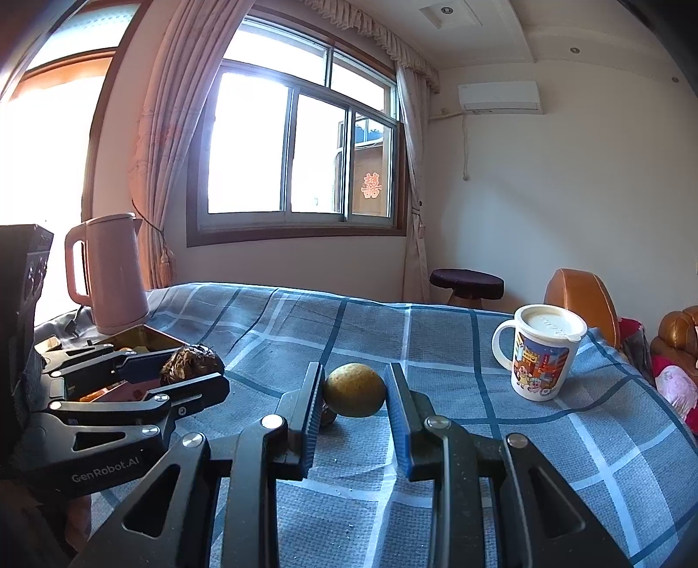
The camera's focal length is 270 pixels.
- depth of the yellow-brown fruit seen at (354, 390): 105 mm
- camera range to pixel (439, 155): 2237 mm
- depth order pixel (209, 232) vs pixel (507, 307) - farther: Pixel (507, 307)
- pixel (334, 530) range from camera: 128 mm
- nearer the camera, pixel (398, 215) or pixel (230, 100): Pixel (230, 100)
